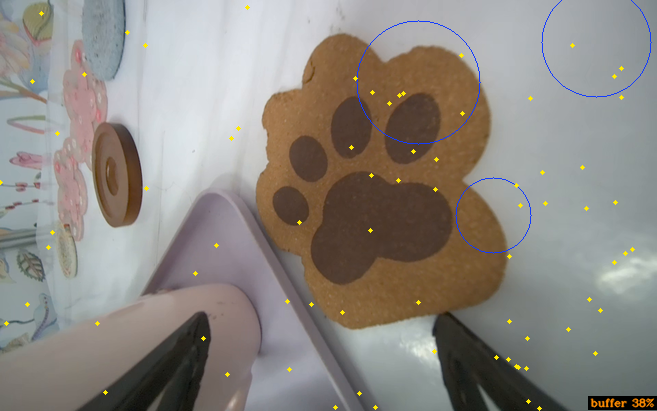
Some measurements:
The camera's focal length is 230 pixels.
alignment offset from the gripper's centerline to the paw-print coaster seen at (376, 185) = right by 3 cm; up by 4 cm
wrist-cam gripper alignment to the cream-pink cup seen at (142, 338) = left by 8 cm; down by 1 cm
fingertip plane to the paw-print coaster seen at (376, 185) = 3 cm
